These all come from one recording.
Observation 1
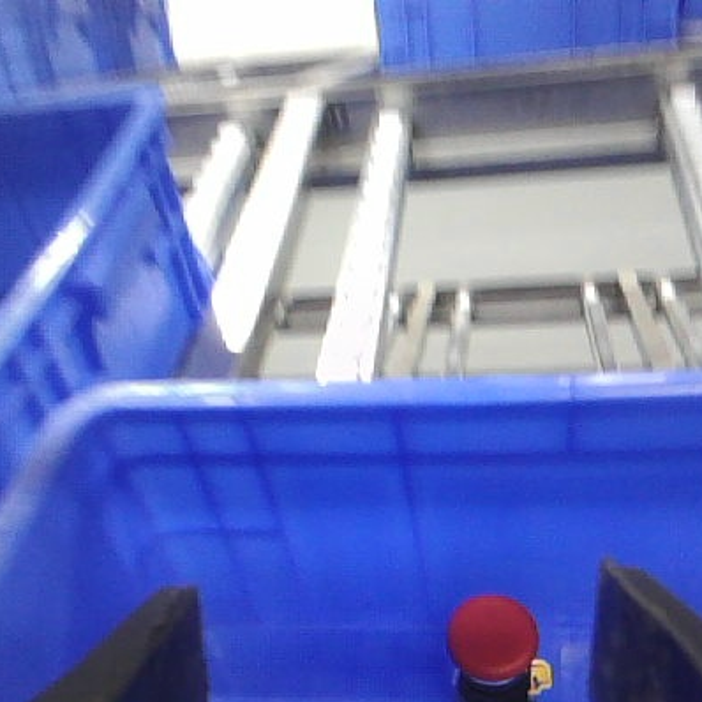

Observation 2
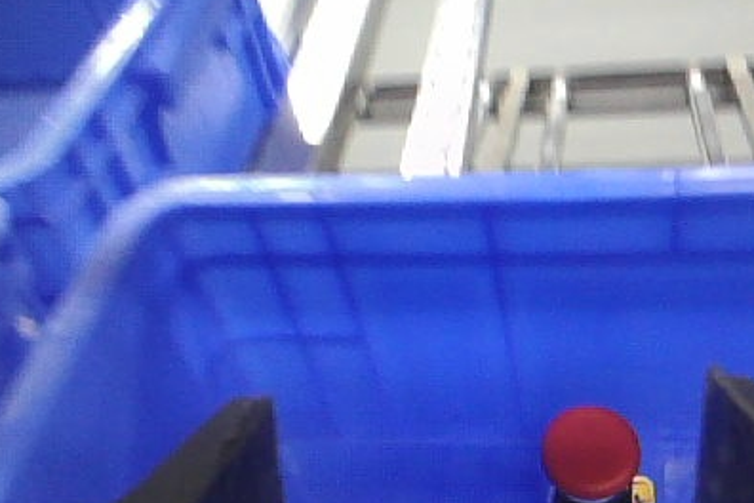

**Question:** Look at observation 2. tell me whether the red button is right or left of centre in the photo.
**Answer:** right

